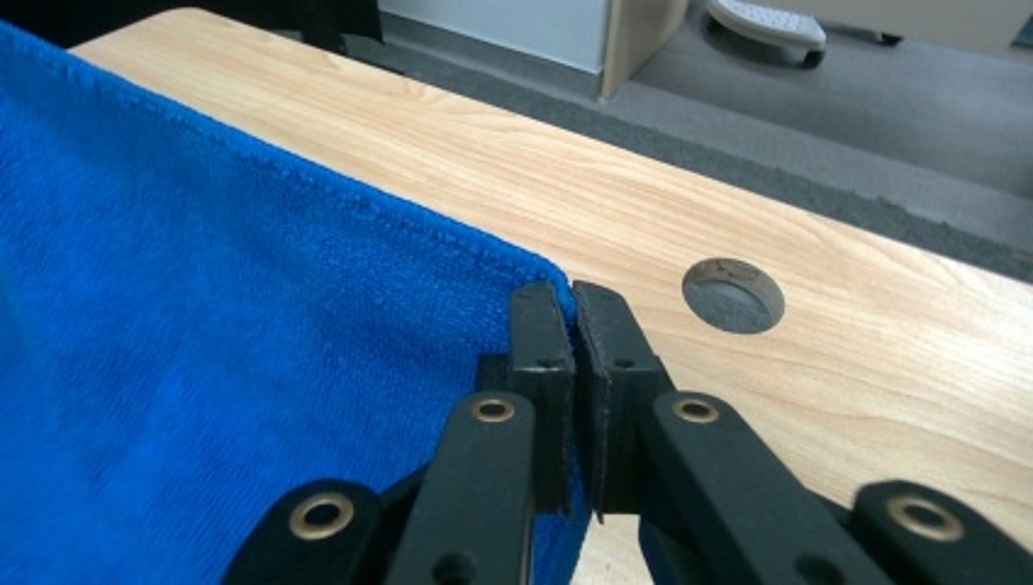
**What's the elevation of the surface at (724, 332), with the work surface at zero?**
0.0 centimetres

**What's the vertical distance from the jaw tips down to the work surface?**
11.3 centimetres

